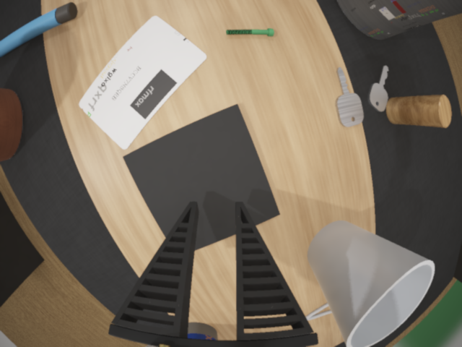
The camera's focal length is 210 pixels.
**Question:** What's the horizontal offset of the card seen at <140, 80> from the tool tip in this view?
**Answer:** 5.2 centimetres left.

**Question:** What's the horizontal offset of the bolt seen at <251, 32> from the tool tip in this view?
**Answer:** 2.3 centimetres right.

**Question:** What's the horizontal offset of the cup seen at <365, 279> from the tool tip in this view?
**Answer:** 8.6 centimetres right.

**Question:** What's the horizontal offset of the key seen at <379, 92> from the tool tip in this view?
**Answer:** 14.0 centimetres right.

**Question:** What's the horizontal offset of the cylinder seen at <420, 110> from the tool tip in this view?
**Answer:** 15.6 centimetres right.

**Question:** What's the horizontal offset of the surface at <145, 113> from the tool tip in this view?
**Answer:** 4.8 centimetres left.

